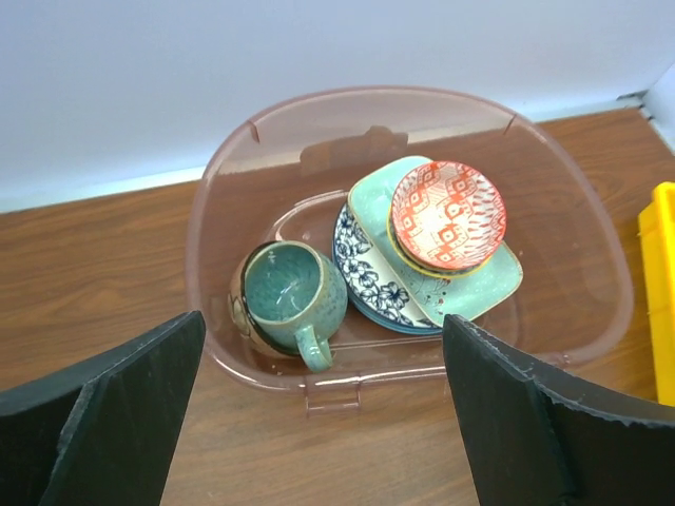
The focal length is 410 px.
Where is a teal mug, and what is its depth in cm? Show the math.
Position in the image: (293, 287)
Edges: (250, 260), (338, 328)
Span in the image = √((338 - 250)² + (328 - 260)²) = 111 px
True span ≈ 11.5 cm
Depth = focal length · true span / span in the image = 410 · 11.5 / 111 = 42.5 cm
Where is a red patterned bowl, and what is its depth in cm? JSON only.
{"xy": [448, 213], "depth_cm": 46.5}
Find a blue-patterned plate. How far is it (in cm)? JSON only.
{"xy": [375, 290], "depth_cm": 48.6}
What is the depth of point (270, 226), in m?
0.565
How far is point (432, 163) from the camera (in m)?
0.432
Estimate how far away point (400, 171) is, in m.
0.534
